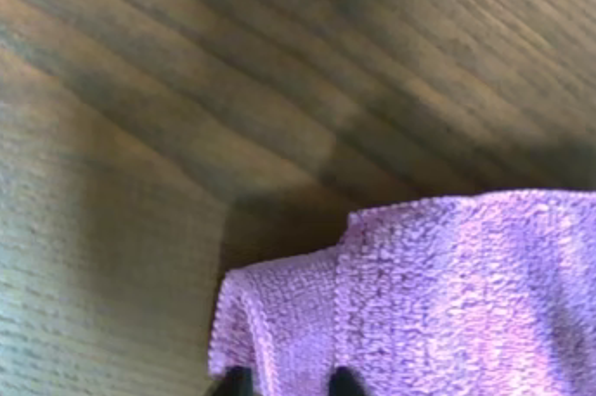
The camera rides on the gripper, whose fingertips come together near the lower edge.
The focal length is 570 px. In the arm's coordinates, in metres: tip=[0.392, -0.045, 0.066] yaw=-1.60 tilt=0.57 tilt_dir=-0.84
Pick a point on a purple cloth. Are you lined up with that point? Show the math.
Purple cloth: pixel (494, 305)
Going straight down, the gripper lands at: (170, 290)
Error right in the image ~ 0.080 m
Error up in the image ~ -0.002 m
Image right, in the arm's axes = (cos(yaw), sin(yaw)) = (cos(-1.60), sin(-1.60)) = (-0.029, -1.000)
Image up, in the arm's axes = (-sin(yaw), cos(yaw)) = (1.000, -0.029)
Move = error right * image right + error up * image up = 0.080 * (-0.029, -1.000) + (-0.002) * (1.000, -0.029) = (-0.004, -0.080) m
Goal = tip + move = (0.392, -0.045) + (-0.004, -0.080) = (0.388, -0.125) m
Length of the move = sqrt((-0.004)**2 + (-0.080)**2) = 0.080 m
Lined up (within 0.02 m)? 0.080 >= 0.02, so no
